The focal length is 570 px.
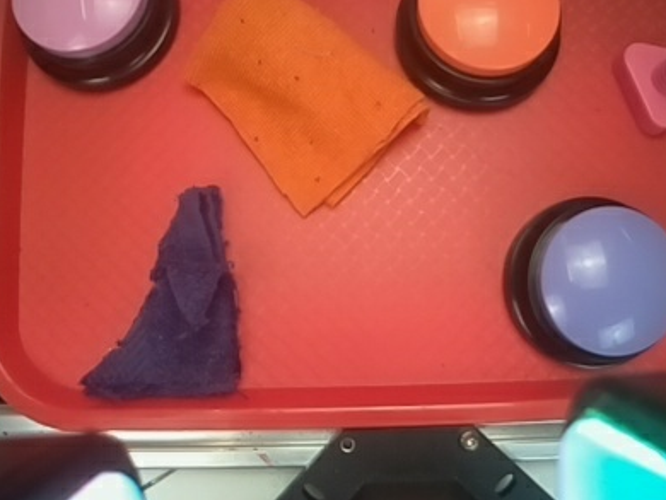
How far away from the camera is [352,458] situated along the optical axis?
0.27 meters

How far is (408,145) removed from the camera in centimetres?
30.1

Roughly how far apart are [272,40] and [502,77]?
0.378 feet

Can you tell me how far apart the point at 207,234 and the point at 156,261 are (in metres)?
0.03

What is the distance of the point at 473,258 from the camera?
0.968ft

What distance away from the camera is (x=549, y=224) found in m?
0.27

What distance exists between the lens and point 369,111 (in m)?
0.28

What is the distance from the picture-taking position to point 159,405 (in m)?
0.28

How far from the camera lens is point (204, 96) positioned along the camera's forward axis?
0.31 meters

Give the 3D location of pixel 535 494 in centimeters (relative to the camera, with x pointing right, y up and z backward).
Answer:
(9.9, -12.0, -26.6)

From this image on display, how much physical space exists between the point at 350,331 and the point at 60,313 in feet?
0.50

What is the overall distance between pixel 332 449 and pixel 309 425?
0.053 feet

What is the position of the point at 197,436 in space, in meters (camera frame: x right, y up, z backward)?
(-0.071, -0.097, -0.292)

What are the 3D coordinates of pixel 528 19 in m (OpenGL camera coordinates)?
(0.095, 0.112, -0.268)

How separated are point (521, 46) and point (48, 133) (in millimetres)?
251

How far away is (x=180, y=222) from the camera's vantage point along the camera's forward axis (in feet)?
0.94

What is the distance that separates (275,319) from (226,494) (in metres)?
0.09

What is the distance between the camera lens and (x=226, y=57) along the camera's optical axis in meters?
0.28
